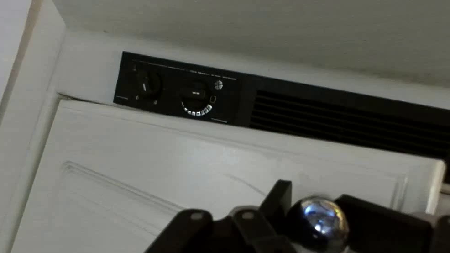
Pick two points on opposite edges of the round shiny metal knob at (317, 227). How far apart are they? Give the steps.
Real size ≈ 2.3 cm
Edge pixels: (308, 248), (330, 200)
Size in the image = √((330 − 308)² + (248 − 200)²) = 53 px
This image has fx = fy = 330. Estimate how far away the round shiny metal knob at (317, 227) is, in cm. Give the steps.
Distance = focal length × real size ÷ size in the image = 330 × 2.3 ÷ 53 = 14.3 cm
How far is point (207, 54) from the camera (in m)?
0.299
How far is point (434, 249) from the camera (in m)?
0.097
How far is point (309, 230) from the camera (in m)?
0.143
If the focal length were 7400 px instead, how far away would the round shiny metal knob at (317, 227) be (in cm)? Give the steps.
Distance = focal length × real size ÷ size in the image = 7400 × 2.3 ÷ 53 = 321.1 cm
